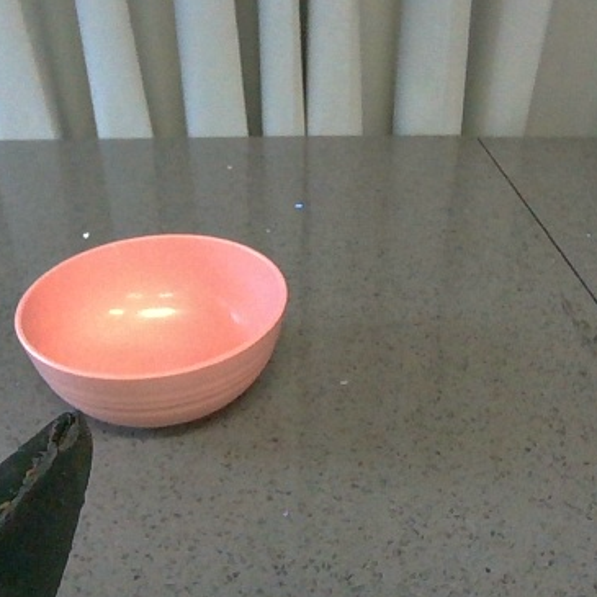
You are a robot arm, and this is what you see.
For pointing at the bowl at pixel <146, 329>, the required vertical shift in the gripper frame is down.
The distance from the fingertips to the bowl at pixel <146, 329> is 301 mm.
